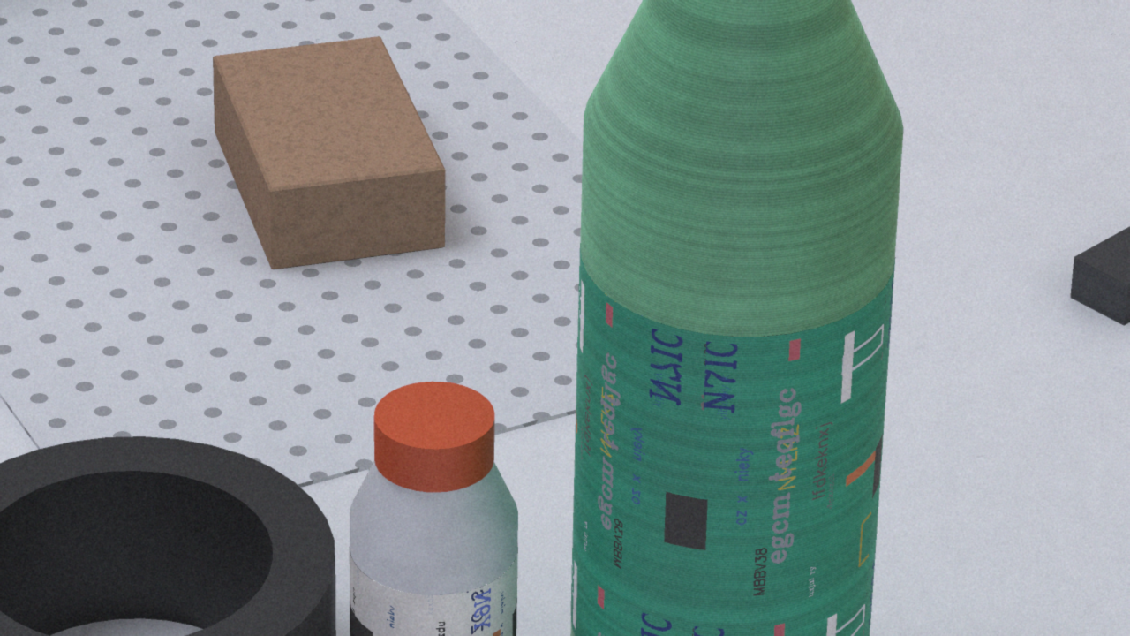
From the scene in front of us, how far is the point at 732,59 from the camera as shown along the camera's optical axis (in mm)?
1097

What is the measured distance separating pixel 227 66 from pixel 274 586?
0.296 m

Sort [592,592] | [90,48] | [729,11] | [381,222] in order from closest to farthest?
1. [729,11]
2. [592,592]
3. [381,222]
4. [90,48]

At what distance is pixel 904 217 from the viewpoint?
1.455m

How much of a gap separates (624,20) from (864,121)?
1.467 feet

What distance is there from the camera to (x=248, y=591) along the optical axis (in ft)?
4.109

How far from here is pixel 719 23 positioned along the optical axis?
3.598ft

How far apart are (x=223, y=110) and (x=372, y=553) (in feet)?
1.003

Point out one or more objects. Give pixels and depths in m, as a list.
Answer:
- box [328, 153]: 1.422 m

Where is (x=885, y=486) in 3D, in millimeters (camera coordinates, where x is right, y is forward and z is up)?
(89, 1335, -47)

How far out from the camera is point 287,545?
1223 mm

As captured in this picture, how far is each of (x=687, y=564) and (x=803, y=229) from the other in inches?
3.87

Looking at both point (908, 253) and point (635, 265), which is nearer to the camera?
point (635, 265)

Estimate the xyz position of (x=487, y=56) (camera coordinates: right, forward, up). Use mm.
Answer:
(-25, 1530, 84)

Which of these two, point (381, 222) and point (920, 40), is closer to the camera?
point (381, 222)

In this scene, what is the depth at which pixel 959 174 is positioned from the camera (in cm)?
147.7

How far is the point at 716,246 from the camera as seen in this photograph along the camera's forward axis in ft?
3.640

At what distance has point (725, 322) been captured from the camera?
1.120 meters
